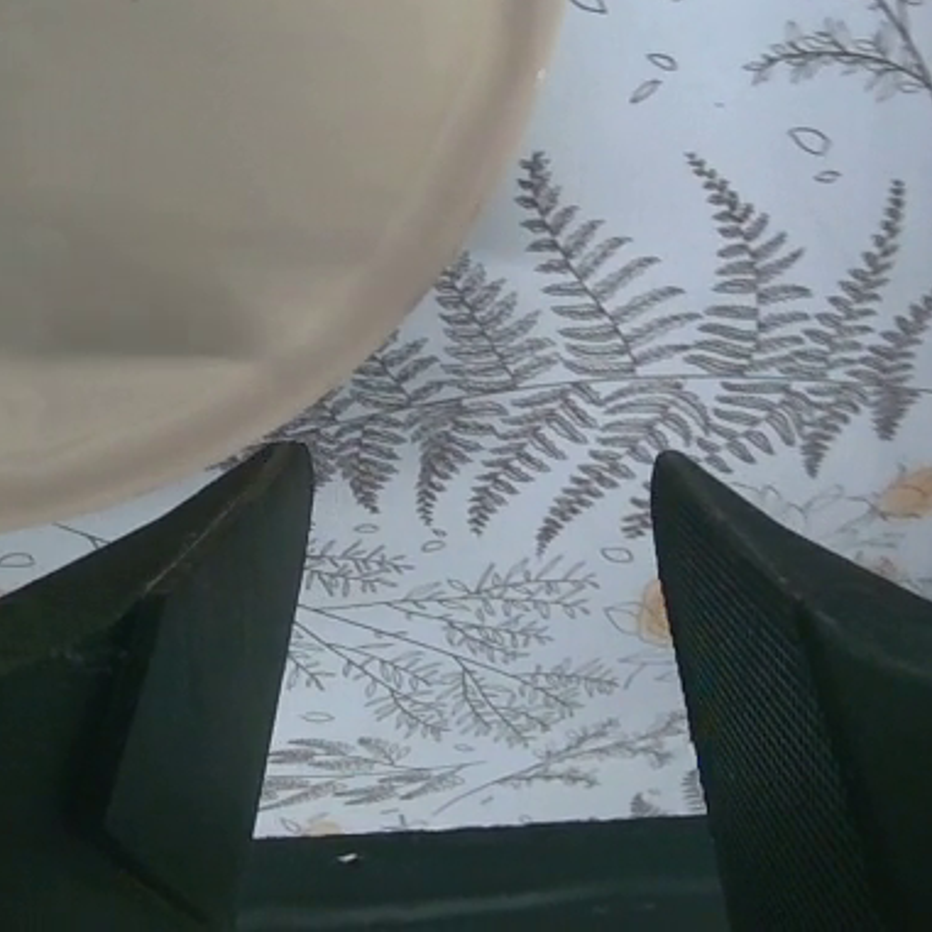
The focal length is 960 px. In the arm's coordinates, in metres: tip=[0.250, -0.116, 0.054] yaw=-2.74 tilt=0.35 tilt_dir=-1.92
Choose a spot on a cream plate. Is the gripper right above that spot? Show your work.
Cream plate: pixel (57, 228)
Going straight down, the gripper lands at: (427, 334)
Gap right in the image ≈ -0.058 m
Gap up in the image ≈ 0.029 m
Image right, in the arm's axes = (cos(yaw), sin(yaw)) = (cos(-2.74), sin(-2.74)) = (-0.920, -0.391)
Image up, in the arm's axes = (-sin(yaw), cos(yaw)) = (0.391, -0.920)
Move = gap right × image right + gap up × image up = -0.058 × (-0.920, -0.391) + 0.029 × (0.391, -0.920) = (0.065, -0.004) m
New position = tip + move = (0.250, -0.116) + (0.065, -0.004) = (0.315, -0.120) m
Distance to move = √(0.065² + (-0.004)²) = 0.065 m
Lined up (within 0.02 m)? 0.065 ≥ 0.02, so no
